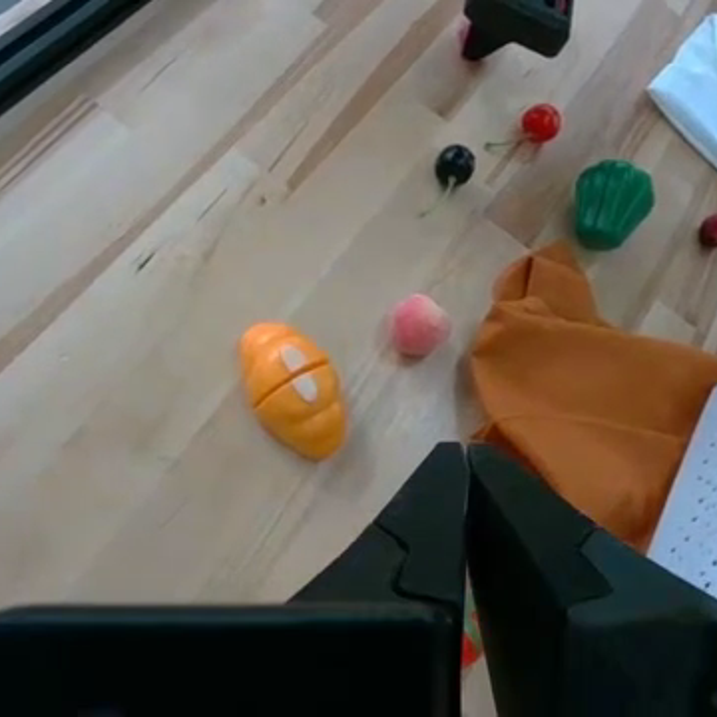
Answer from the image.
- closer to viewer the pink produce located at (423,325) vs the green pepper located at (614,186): the pink produce
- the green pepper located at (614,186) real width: 4.8 cm
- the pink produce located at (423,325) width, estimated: 3.0 cm
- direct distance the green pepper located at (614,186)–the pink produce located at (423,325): 15.8 cm
